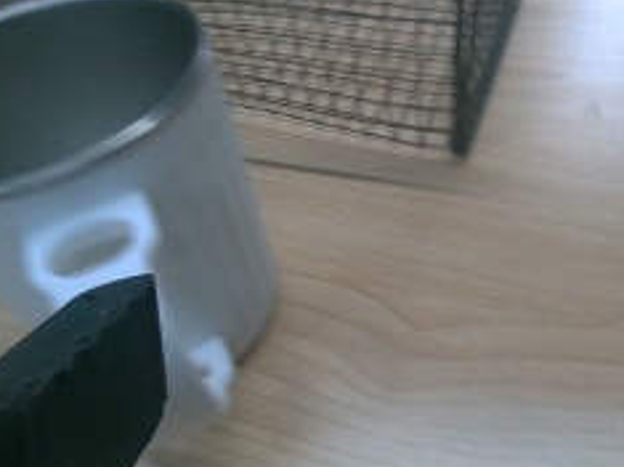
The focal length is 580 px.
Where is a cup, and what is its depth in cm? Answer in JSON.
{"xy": [46, 141], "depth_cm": 18.3}
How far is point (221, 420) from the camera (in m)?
0.191
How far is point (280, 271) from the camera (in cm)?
22.7
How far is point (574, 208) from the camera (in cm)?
23.1
